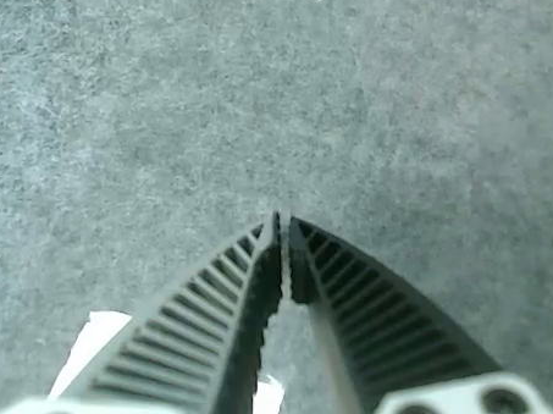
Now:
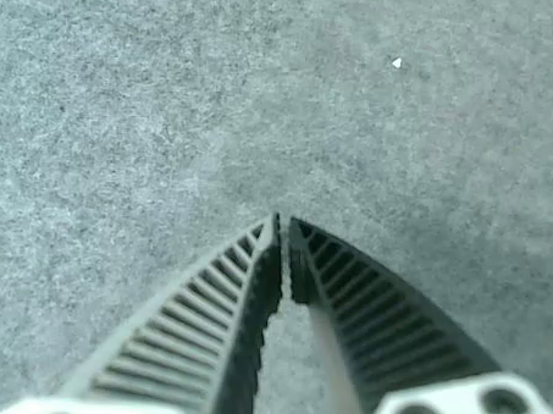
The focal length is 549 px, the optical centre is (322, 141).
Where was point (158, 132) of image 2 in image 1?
[42, 105]
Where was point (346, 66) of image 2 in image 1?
[232, 8]
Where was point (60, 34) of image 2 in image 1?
out of view
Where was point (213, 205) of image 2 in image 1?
[110, 174]
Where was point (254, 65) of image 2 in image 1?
[136, 19]
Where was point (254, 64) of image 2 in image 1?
[135, 18]
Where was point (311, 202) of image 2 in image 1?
[212, 156]
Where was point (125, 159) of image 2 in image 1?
[10, 139]
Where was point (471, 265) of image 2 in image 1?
[379, 196]
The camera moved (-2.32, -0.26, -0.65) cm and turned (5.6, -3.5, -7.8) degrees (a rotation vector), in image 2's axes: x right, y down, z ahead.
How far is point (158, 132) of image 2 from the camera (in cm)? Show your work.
Same point in image 1: (42, 105)
Lens distortion: small
With the camera's turn undone = (42, 105) rotated by (-5.6, 3.5, 7.8) degrees = (88, 125)
Parallax in x = 88 - 158 = -70 px
Pixels from centre = 88 - 322 = -234 px
Depth = (focal length · move right - pixels from centre · move ahead) / parallax = (549 · (-2.32) - (-234) · (-0.65)) / (-70) = (-1273.68 - 152.1) / (-70) = -1425.78 / (-70) = 20.4 cm
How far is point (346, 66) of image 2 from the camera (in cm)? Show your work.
Same point in image 1: (232, 8)
Lens distortion: small
With the camera's turn undone = (232, 8) rotated by (-5.6, 3.5, 7.8) degrees = (282, 56)
Parallax in x = 282 - 346 = -64 px
Pixels from centre = 282 - 322 = -40 px
Depth = (focal length · move right - pixels from centre · move ahead) / parallax = (549 · (-2.32) - (-40) · (-0.65)) / (-64) = (-1273.68 - 26) / (-64) = -1299.68 / (-64) = 20.3 cm
